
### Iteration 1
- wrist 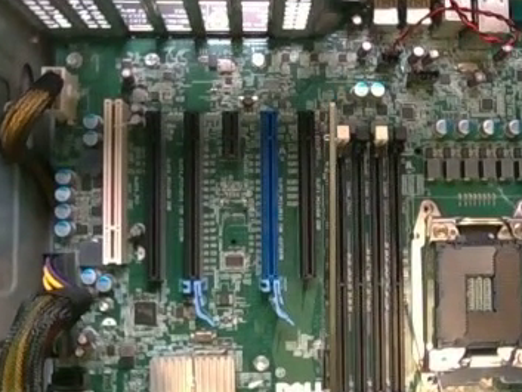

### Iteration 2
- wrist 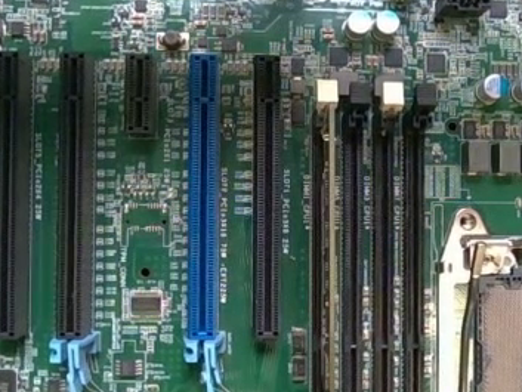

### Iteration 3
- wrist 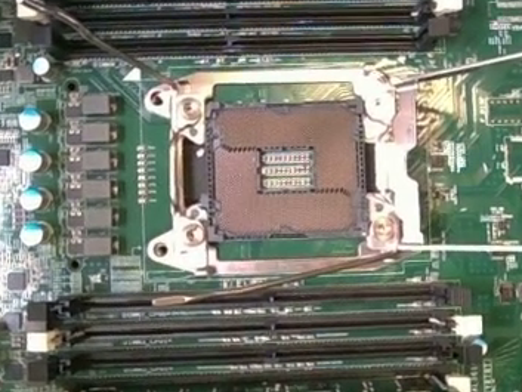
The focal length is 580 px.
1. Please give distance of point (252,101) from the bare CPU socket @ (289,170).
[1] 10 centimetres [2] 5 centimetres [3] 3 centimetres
3
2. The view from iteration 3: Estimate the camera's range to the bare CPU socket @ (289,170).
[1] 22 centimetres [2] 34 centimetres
1
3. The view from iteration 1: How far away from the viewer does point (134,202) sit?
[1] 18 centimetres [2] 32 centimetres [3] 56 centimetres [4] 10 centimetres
2
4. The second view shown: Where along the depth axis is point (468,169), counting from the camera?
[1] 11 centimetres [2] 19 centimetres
2
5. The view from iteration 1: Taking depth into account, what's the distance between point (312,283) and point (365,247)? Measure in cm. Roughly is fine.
4 centimetres.
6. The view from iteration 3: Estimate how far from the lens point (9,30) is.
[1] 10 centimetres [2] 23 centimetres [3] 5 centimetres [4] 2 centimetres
2
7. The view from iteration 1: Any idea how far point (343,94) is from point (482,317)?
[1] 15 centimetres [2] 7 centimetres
1
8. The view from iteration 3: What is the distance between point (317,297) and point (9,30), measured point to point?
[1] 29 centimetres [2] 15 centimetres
2
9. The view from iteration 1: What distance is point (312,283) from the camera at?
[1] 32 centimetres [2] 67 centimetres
1
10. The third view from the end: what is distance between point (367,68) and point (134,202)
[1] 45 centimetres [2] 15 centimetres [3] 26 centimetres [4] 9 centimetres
2
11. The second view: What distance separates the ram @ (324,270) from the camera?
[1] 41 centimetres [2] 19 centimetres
2
